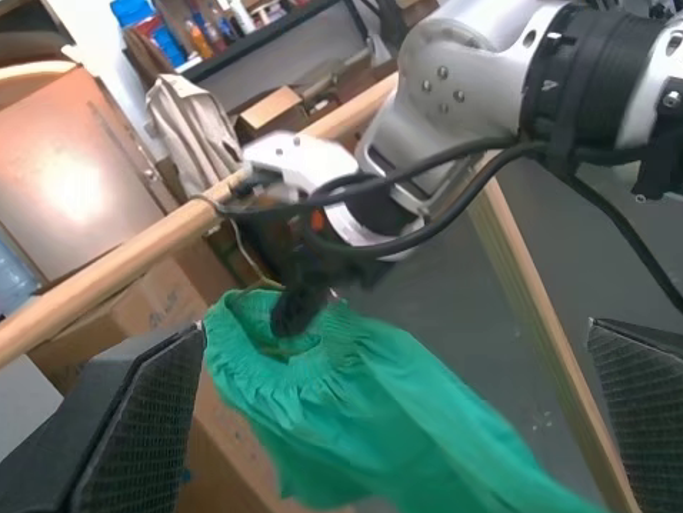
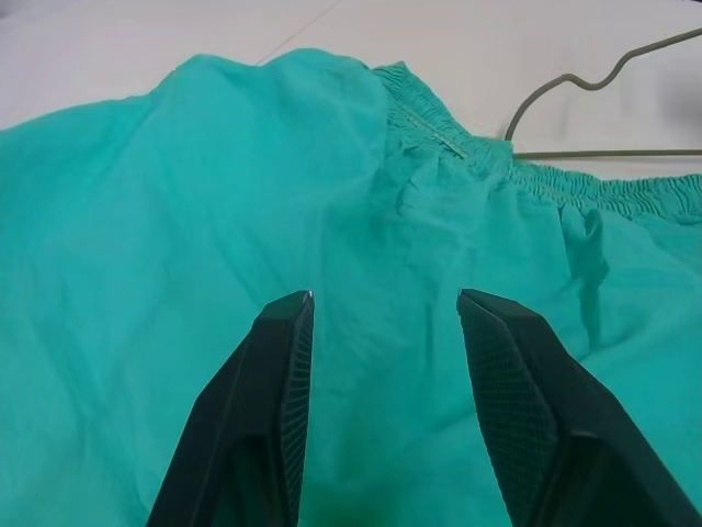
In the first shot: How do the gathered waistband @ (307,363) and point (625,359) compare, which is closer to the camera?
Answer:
Point (625,359).
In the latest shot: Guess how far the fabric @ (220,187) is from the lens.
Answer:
21.6 centimeters.
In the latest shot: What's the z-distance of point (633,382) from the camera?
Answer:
18.0 centimeters.
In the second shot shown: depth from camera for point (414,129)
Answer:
27.2 centimeters.
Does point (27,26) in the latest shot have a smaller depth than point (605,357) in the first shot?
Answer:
Nope.
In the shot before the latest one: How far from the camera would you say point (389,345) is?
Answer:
34.1 centimeters.
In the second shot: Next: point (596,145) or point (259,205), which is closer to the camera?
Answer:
Point (259,205).
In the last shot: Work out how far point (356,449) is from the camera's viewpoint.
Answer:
15.8 centimeters.
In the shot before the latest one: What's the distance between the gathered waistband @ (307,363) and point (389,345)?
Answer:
5.2 centimeters.
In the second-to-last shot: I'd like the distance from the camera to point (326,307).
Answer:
34.1 centimeters.
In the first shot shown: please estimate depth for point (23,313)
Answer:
29.5 centimeters.
